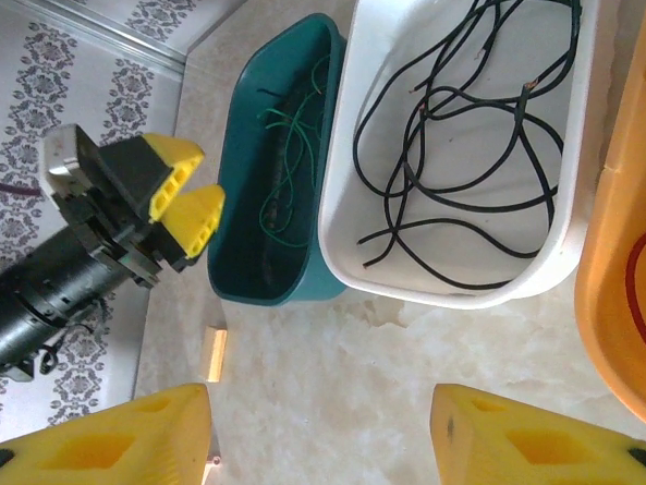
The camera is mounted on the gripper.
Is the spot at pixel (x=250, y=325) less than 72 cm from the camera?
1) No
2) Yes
2)
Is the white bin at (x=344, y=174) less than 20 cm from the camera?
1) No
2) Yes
1)
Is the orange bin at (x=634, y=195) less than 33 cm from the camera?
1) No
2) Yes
2)
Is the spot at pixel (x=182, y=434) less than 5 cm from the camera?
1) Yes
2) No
2)
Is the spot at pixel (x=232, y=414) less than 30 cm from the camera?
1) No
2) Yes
1)
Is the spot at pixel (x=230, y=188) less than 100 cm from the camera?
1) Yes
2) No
1)
